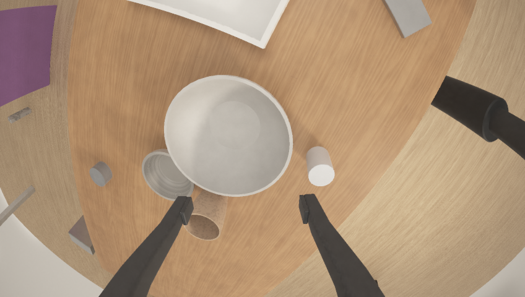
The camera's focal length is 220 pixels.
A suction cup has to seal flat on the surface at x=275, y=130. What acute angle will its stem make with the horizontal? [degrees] 47
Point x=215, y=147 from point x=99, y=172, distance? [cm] 27.7
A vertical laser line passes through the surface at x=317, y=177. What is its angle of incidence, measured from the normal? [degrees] 0
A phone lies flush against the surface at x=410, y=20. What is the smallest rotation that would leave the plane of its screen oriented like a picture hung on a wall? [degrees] 90
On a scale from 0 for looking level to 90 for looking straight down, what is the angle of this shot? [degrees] 62
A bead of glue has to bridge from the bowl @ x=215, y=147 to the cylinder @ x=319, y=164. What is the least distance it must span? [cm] 3.3
